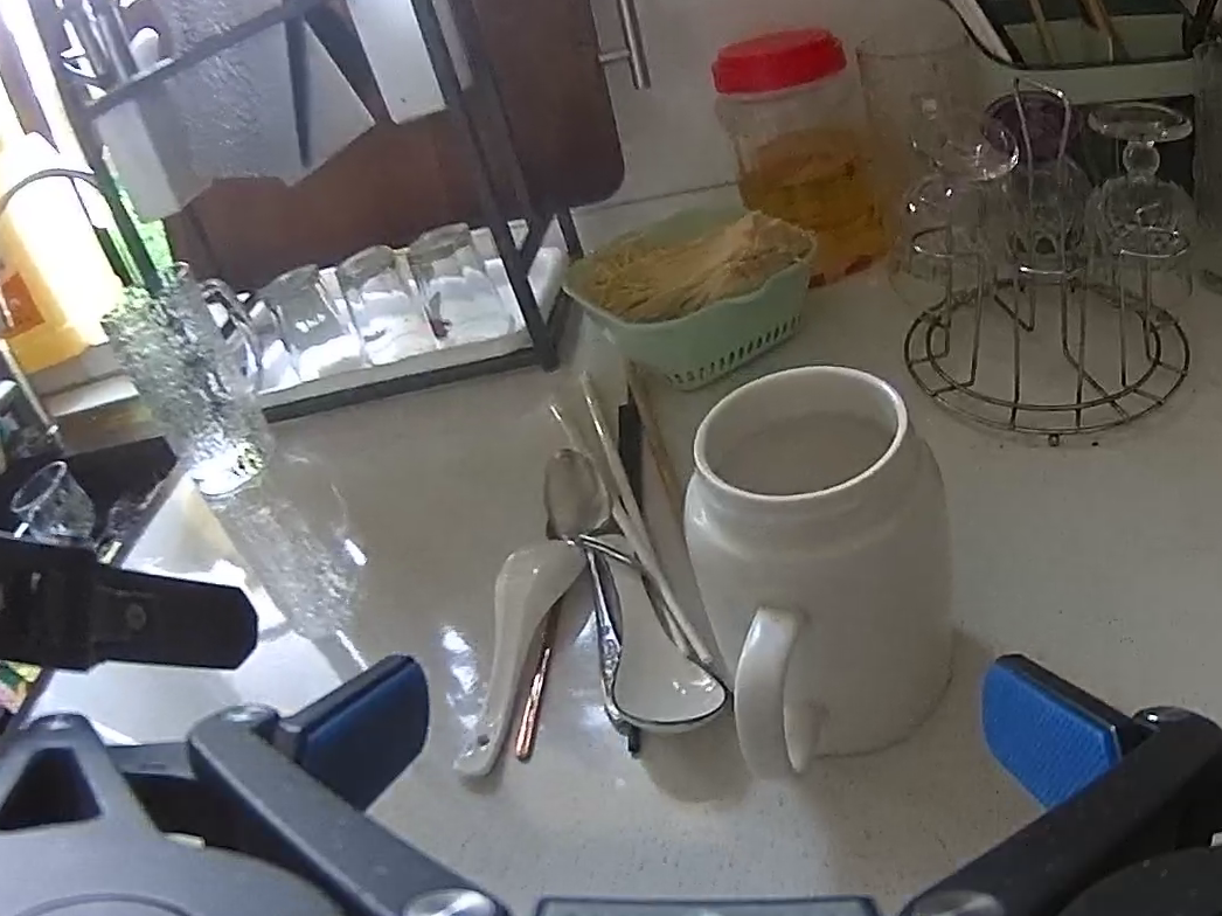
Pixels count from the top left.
In comparison to the white ceramic spoon @ (533, 574), how is the white ceramic jar @ (819, 548) placed relative to the camera: farther or closer? closer
The white ceramic jar @ (819, 548) is fixed in place; which horizontal direction should the white ceramic spoon @ (533, 574) be shifted to reach it? right
is the white ceramic jar @ (819, 548) too wide for a gripper opening of 56 mm? Yes
